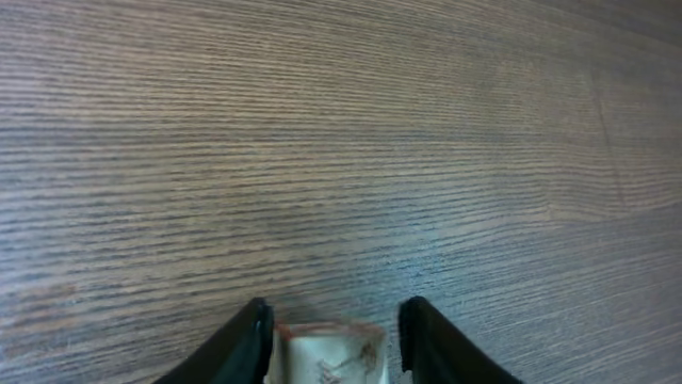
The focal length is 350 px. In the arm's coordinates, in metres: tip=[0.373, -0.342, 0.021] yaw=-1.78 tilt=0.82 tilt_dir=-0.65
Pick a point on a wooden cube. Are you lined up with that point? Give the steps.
Wooden cube: pixel (324, 352)
Going straight down, the gripper lands at: (338, 314)
Error right in the picture ≈ -0.009 m
Error up in the picture ≈ -0.008 m
Picture right, in the arm's axes = (cos(yaw), sin(yaw)) = (cos(-1.78), sin(-1.78)) = (-0.208, -0.978)
Picture up, in the arm's axes = (-sin(yaw), cos(yaw)) = (0.978, -0.208)
Move = error right * picture right + error up * picture up = -0.009 * (-0.208, -0.978) + (-0.008) * (0.978, -0.208) = (-0.006, 0.010) m
New position = tip + move = (0.373, -0.342) + (-0.006, 0.010) = (0.367, -0.332) m
Length of the move = sqrt((-0.006)^2 + 0.010^2) = 0.012 m
Lined up (within 0.02 m)? 0.012 < 0.02, so yes
